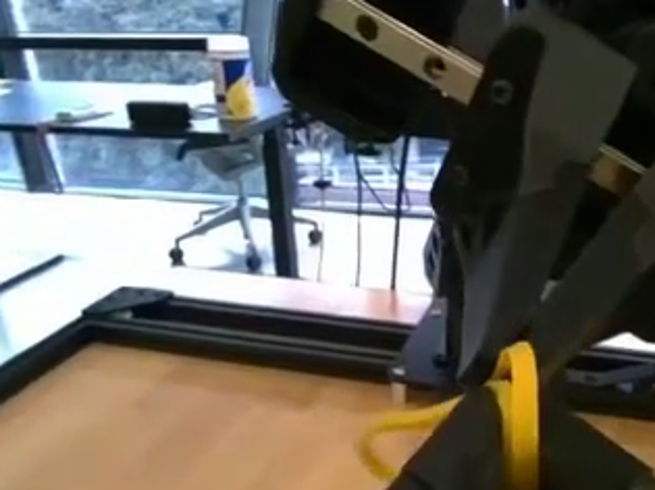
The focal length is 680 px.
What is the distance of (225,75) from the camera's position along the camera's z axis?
1937 mm

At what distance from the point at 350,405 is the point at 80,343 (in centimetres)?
27.5

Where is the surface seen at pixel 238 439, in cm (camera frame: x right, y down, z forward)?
(-6.4, 14.3, 50.1)

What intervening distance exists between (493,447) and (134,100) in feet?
6.640

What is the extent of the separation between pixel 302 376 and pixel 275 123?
4.927 ft

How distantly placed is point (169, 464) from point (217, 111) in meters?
1.588

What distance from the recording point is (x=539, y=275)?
0.117m

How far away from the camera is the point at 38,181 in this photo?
391.0cm

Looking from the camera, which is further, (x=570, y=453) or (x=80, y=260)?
(x=80, y=260)

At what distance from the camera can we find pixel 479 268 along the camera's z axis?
0.140 meters

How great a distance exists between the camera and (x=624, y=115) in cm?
15.8

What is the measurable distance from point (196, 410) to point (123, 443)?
5.8 cm

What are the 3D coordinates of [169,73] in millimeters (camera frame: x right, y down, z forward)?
(-755, -837, 3566)

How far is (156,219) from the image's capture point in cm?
358.3

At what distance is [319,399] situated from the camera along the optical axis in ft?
1.772

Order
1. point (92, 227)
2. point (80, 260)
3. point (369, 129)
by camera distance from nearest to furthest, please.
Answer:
1. point (369, 129)
2. point (80, 260)
3. point (92, 227)

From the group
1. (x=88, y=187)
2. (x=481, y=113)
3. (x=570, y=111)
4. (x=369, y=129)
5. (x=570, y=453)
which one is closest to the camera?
(x=570, y=453)

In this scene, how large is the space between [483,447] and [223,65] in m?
1.940

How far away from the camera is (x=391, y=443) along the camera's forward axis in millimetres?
478

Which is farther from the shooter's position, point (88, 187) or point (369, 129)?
point (88, 187)

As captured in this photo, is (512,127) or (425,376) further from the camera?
(425,376)

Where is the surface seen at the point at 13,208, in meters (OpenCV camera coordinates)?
(-1.619, -0.177, 3.860)

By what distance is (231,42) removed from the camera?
1969mm
